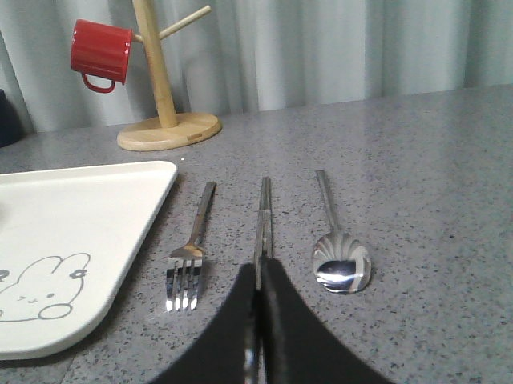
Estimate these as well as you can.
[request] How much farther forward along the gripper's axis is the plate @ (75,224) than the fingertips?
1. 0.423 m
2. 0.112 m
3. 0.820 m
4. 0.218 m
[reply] 4. 0.218 m
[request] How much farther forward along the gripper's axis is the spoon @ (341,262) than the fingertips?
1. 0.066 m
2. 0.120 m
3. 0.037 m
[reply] 2. 0.120 m
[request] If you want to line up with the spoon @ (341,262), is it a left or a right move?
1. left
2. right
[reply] 2. right
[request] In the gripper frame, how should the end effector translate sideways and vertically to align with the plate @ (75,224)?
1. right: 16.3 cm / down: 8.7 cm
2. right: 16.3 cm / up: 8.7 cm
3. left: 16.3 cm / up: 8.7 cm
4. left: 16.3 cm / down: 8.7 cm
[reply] 4. left: 16.3 cm / down: 8.7 cm
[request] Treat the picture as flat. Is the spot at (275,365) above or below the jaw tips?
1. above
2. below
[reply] 2. below
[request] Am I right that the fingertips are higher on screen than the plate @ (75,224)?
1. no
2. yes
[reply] 1. no
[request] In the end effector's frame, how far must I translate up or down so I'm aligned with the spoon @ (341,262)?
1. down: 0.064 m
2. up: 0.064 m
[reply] 1. down: 0.064 m
